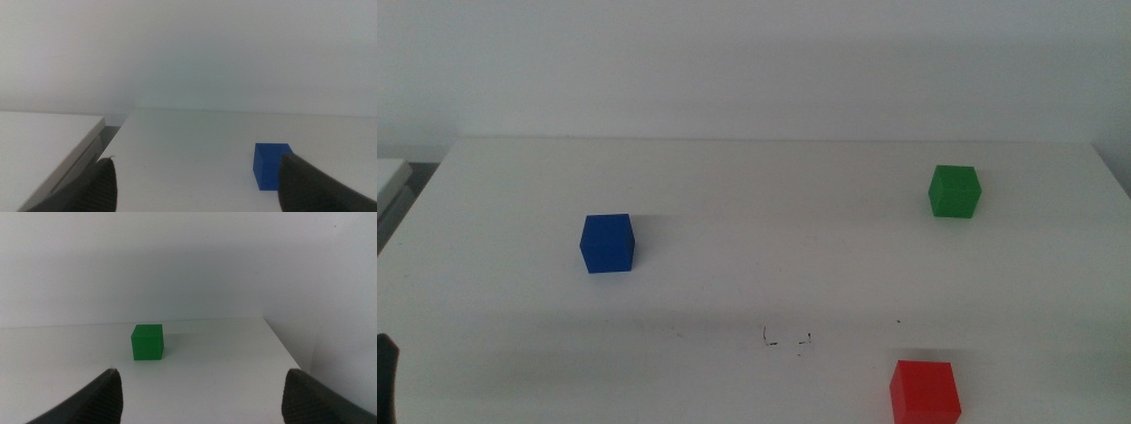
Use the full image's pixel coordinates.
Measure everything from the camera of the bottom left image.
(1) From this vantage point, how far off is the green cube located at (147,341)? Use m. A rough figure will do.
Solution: 0.48 m
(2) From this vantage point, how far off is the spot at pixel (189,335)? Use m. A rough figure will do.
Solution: 0.59 m
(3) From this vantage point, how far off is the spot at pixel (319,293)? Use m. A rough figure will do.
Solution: 0.67 m
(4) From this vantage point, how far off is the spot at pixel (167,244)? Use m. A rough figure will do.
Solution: 0.60 m
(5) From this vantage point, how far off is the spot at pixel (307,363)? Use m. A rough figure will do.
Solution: 0.75 m
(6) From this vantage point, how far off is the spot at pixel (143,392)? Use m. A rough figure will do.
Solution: 0.41 m
